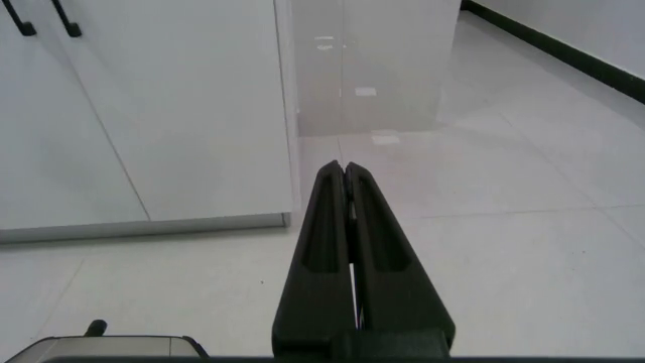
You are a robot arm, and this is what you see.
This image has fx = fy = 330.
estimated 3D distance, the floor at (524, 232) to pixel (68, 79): 46 inches
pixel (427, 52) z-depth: 47 inches
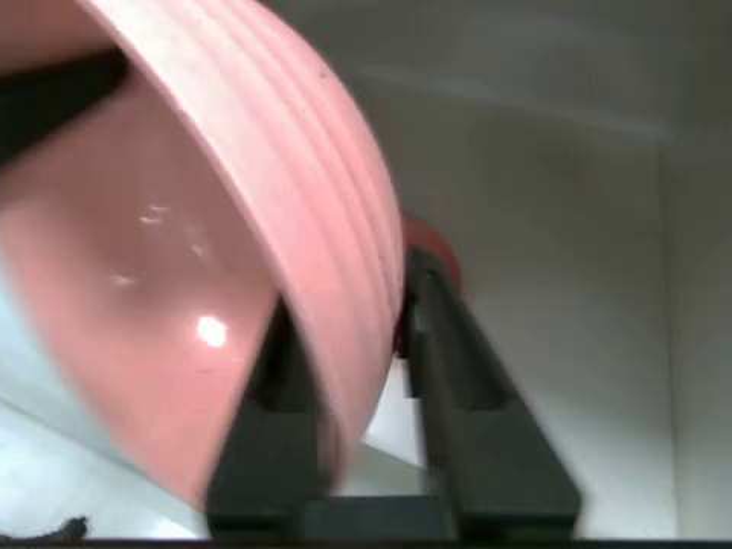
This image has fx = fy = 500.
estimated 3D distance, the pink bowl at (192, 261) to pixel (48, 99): 2 inches
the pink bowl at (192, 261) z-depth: 6 inches
